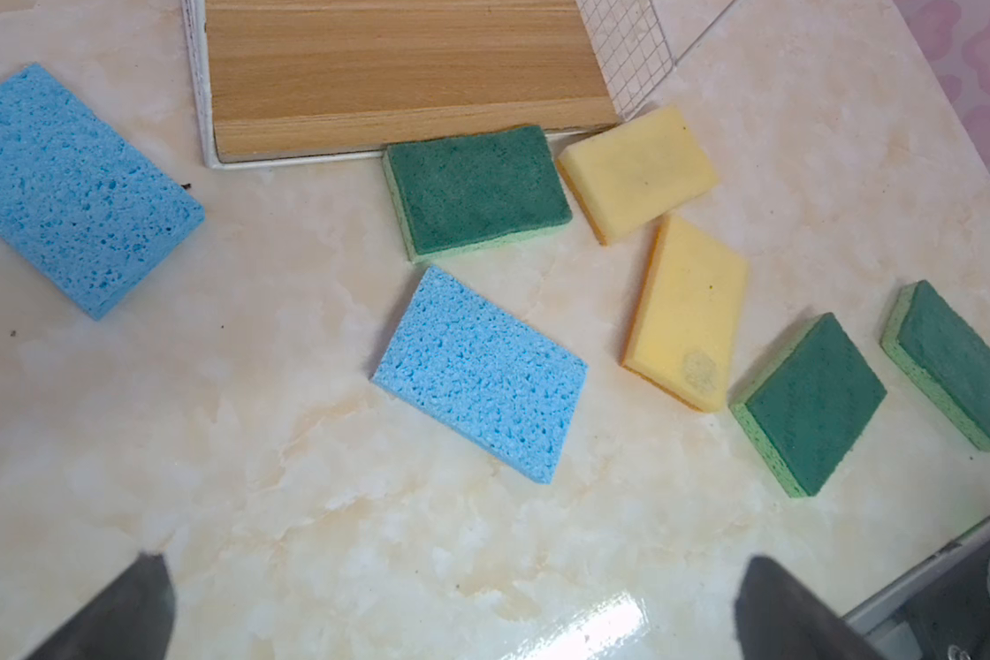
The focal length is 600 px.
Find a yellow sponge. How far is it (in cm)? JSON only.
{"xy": [640, 169], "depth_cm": 43.6}
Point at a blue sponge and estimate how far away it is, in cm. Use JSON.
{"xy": [26, 157], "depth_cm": 30.9}
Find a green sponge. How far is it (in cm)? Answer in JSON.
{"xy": [804, 408], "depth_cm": 41.1}
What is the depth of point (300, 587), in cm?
29.8
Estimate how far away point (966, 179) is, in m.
0.595
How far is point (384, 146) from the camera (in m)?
0.386
